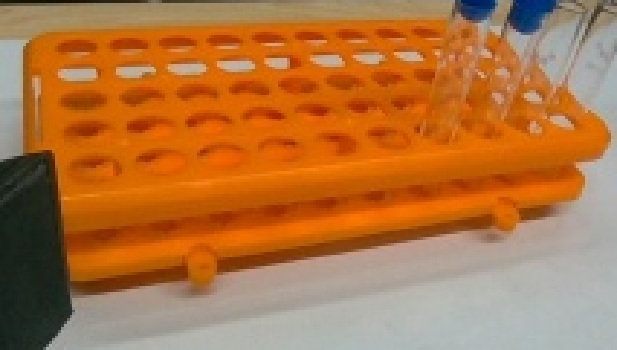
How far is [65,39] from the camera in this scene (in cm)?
28.5

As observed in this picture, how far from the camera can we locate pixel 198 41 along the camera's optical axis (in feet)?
0.986

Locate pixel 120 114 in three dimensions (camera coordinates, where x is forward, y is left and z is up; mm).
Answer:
(245, 73, 24)

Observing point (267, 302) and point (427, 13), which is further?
point (427, 13)

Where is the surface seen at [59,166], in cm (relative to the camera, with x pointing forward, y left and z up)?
(21.5, 8.5, 0.3)

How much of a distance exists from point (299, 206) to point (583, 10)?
0.139 m

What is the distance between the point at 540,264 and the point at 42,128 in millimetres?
214

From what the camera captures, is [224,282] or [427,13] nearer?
[224,282]

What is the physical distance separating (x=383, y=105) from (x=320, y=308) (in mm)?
92

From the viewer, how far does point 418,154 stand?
249mm

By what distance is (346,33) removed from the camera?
0.332 meters

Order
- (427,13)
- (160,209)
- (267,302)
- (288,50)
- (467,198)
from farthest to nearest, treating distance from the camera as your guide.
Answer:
1. (427,13)
2. (288,50)
3. (467,198)
4. (267,302)
5. (160,209)

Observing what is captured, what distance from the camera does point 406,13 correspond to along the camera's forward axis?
537 mm

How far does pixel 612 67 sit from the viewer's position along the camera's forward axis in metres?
0.452

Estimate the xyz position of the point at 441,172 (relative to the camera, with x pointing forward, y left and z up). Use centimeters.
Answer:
(25.4, -5.4, 0.1)

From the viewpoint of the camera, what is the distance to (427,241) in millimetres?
280

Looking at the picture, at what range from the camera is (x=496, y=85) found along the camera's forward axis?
9.95 inches

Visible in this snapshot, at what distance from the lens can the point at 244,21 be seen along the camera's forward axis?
479 mm

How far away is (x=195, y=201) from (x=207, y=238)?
2.0 centimetres

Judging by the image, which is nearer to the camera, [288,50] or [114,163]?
[114,163]

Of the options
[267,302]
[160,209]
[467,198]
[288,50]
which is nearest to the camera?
[160,209]

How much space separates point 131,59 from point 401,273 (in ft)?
0.494

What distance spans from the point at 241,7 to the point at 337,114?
0.881ft
